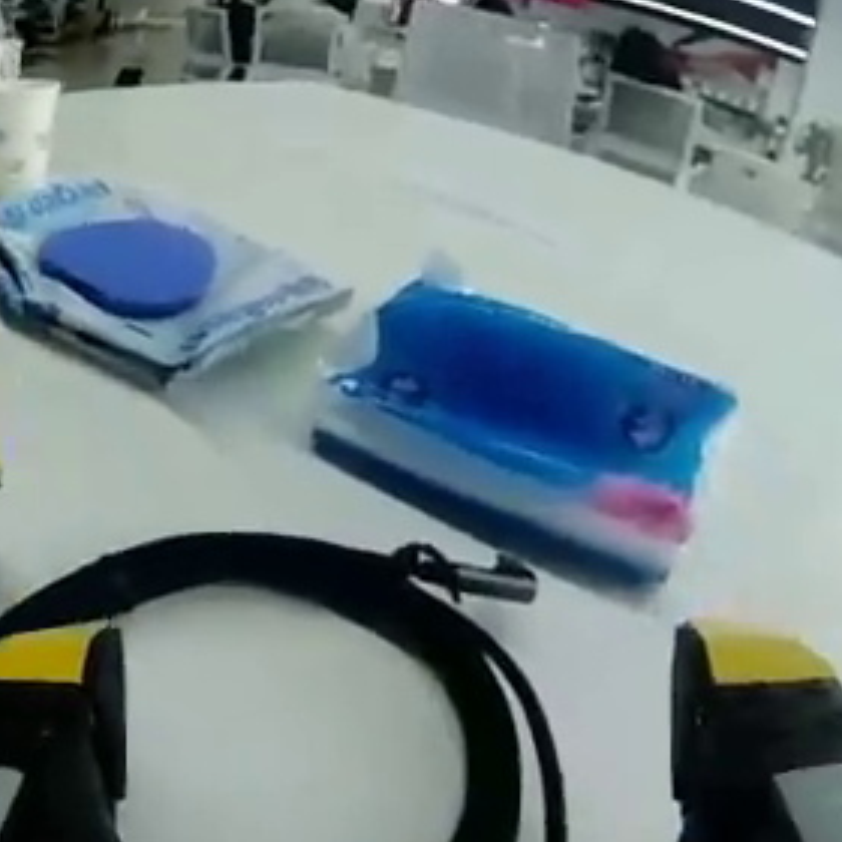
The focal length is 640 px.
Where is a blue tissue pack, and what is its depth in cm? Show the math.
Location: (530, 431)
Edge pixels: (478, 533), (561, 323)
Size in the image = sqrt((561 - 478)**2 + (533 - 323)**2) = 226 px
Physical size ~ 7.7 cm
Distance from the camera = focal length * physical size / size in the image = 640 * 7.7 / 226 = 21.8 cm
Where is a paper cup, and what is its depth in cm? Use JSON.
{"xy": [10, 115], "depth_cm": 35.1}
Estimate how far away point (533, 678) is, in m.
0.157
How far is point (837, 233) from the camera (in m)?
2.050
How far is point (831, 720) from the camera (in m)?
0.060
